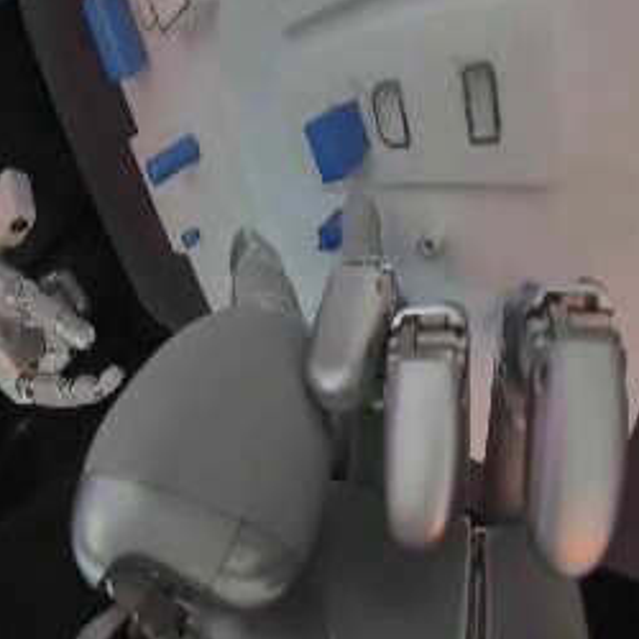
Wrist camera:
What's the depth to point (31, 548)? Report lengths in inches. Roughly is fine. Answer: 27 inches
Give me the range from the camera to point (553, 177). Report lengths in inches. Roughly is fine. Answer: 4 inches
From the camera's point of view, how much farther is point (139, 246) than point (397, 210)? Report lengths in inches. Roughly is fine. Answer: 11 inches
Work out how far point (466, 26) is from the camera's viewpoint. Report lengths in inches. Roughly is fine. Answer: 4 inches
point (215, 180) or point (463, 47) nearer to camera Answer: point (463, 47)
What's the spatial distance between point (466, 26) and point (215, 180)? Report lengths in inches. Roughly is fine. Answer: 7 inches
